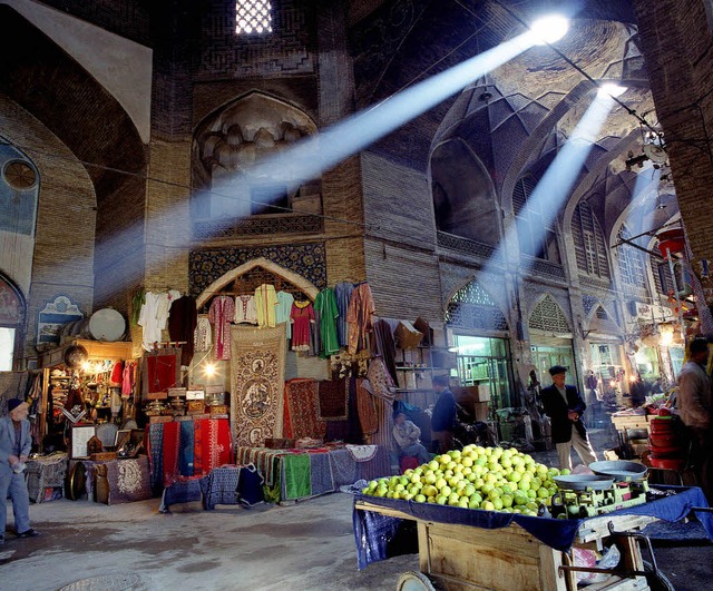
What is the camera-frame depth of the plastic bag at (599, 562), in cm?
330.1
